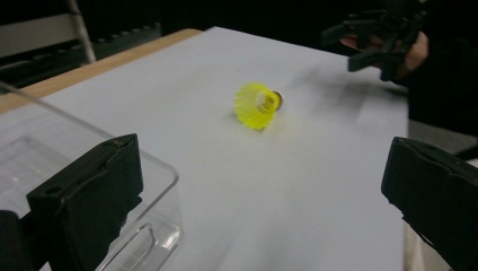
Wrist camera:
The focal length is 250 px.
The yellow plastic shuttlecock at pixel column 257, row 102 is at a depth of fourteen inches.
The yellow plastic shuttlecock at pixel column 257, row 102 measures two inches across.
